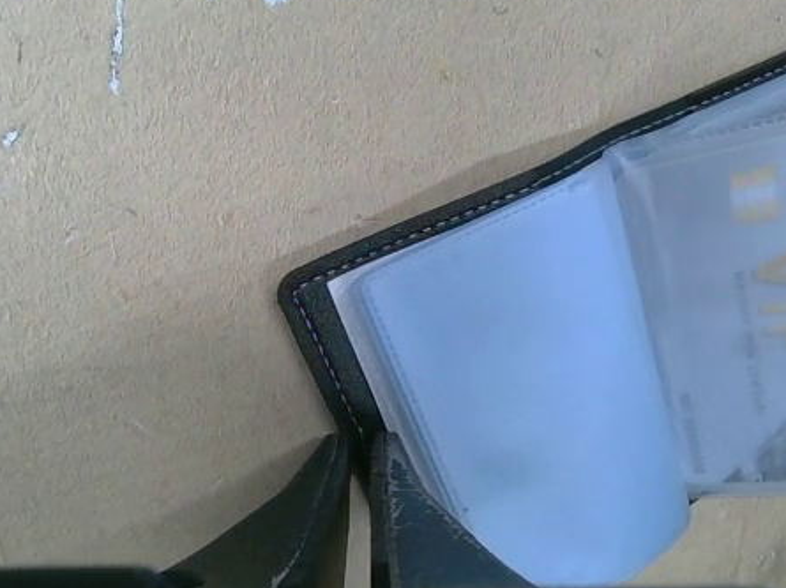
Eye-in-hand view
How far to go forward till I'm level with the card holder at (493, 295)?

Looks like 18 mm.

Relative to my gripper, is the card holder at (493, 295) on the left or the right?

Hmm, right.

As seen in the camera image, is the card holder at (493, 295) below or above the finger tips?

The card holder at (493, 295) appears above the finger tips in the camera image.

